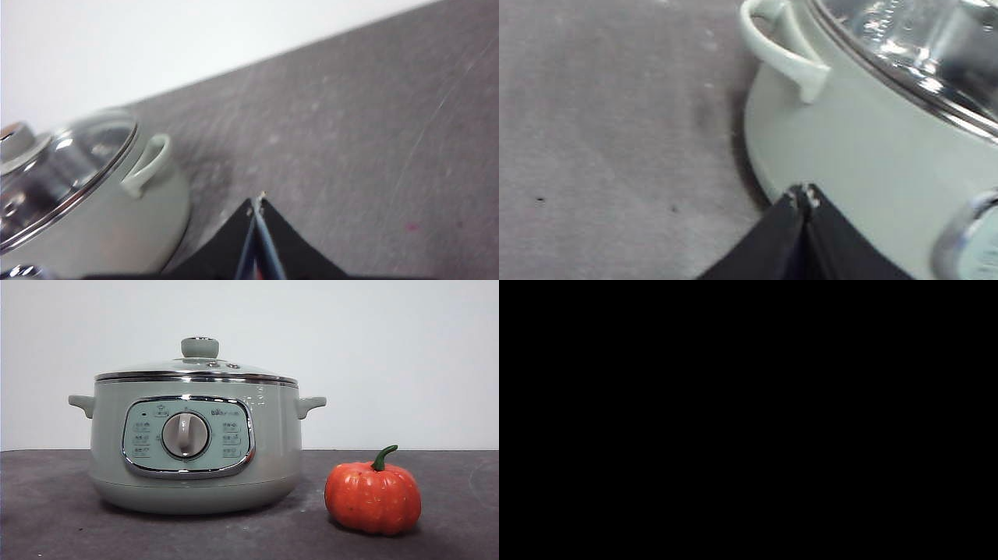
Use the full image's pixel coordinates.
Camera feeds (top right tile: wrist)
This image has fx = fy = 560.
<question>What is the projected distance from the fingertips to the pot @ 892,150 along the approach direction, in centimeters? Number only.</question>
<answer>13.4</answer>
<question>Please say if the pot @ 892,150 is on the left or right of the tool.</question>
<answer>right</answer>
